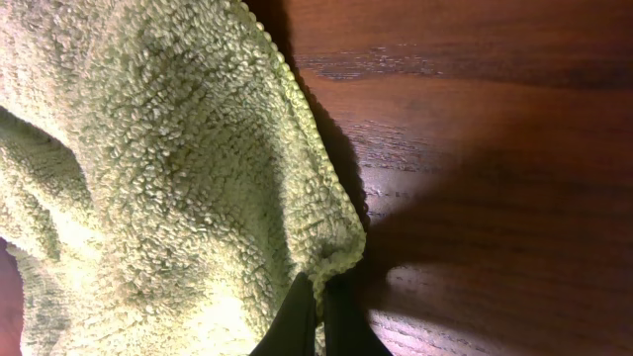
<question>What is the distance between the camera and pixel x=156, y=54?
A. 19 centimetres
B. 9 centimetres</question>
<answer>B</answer>
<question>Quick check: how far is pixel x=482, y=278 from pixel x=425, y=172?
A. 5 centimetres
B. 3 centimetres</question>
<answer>B</answer>
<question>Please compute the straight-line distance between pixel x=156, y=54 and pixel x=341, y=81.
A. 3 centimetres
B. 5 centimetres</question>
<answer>B</answer>
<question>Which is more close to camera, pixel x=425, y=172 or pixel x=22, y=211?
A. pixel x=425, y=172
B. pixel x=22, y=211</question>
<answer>A</answer>
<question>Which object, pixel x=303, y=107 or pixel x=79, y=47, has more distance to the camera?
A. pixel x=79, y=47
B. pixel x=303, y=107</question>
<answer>A</answer>
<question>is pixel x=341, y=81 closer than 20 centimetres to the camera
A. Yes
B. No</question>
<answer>A</answer>
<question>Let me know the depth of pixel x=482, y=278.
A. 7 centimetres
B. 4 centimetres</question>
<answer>A</answer>
